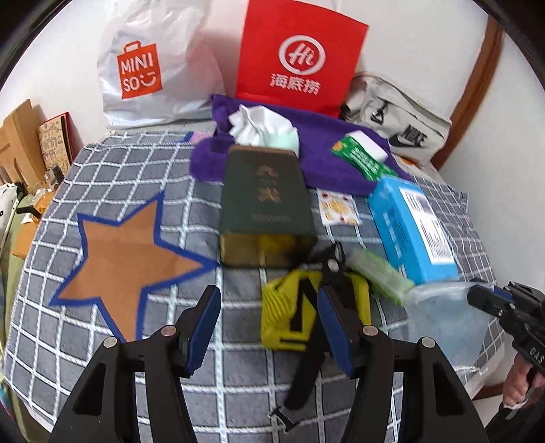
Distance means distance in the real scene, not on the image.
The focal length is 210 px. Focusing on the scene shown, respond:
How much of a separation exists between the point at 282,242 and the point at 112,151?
322mm

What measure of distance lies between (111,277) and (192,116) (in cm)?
30.7

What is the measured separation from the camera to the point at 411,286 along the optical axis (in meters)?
0.162

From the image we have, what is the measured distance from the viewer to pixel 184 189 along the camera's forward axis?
0.240m

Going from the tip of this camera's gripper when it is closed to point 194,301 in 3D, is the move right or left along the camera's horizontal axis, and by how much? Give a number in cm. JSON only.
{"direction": "left", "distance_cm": 6.7}

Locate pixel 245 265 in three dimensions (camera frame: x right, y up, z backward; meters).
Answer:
(-0.023, -0.028, -0.198)

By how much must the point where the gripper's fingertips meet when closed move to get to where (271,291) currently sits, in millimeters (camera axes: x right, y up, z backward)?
(3, -12, -46)

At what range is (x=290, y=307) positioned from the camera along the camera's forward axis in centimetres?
16.7

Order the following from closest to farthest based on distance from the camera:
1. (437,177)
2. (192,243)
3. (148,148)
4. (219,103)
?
(192,243) → (148,148) → (219,103) → (437,177)

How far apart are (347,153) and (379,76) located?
0.228 metres

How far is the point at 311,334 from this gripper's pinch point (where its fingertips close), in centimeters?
6.7

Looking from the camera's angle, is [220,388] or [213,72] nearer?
[220,388]

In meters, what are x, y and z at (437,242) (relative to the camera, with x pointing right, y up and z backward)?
(0.211, -0.007, -0.199)

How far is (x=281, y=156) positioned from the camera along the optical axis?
21.4cm

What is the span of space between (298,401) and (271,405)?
2.2cm

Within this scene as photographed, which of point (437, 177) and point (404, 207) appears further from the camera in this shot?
point (437, 177)

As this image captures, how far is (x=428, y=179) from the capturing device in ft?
1.376

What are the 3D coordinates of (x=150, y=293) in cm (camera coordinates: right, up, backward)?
(-11.0, -5.3, -16.6)

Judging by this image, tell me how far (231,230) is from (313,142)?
29.1 centimetres

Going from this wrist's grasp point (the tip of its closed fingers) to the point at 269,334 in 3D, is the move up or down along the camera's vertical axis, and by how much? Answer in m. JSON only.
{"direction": "down", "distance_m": 0.042}

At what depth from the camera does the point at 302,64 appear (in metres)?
0.291

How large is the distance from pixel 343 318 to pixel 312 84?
418 mm

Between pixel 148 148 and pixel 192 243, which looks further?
pixel 148 148

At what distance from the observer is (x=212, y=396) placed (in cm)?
12.9

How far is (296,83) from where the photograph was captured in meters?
0.327

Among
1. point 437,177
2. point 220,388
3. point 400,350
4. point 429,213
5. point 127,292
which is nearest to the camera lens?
point 400,350

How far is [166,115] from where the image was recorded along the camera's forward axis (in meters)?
0.295
